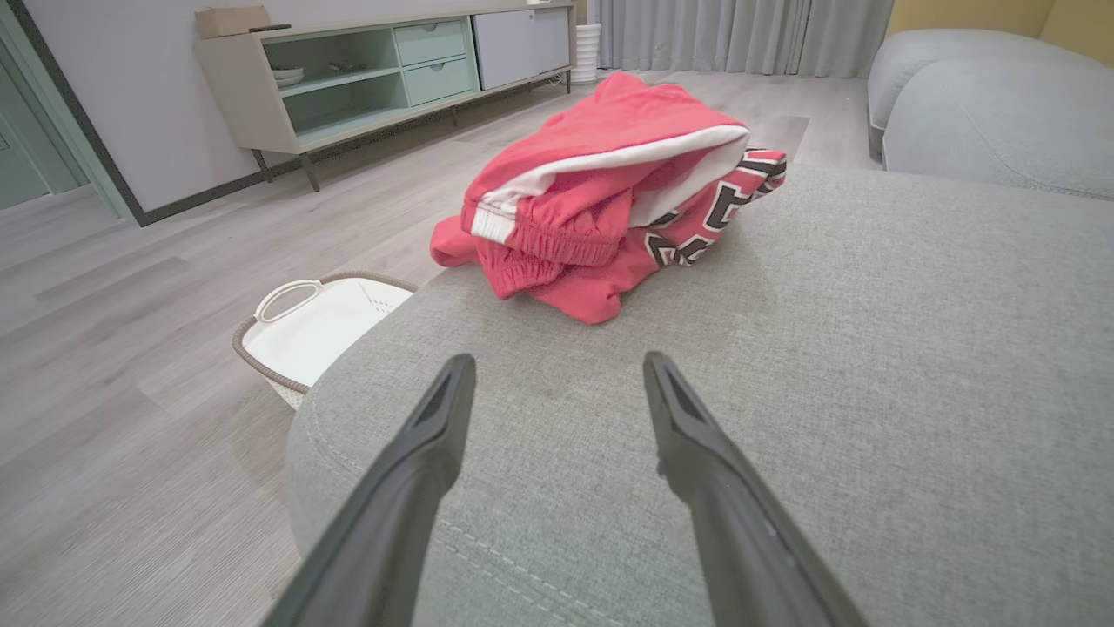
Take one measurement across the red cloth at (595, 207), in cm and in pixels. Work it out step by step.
True size: about 14.5 cm
Opposite edges: (490, 281), (726, 116)
Size in the image = sqrt((726 - 490)^2 + (281 - 116)^2) = 288 px
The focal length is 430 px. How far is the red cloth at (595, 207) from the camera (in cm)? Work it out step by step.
Distance = focal length * true size / size in the image = 430 * 14.5 / 288 = 21.6 cm
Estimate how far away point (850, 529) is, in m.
0.14
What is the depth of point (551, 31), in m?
2.42
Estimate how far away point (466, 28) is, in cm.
188.0
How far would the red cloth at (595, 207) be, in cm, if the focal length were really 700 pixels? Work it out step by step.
Distance = focal length * true size / size in the image = 700 * 14.5 / 288 = 35.2 cm
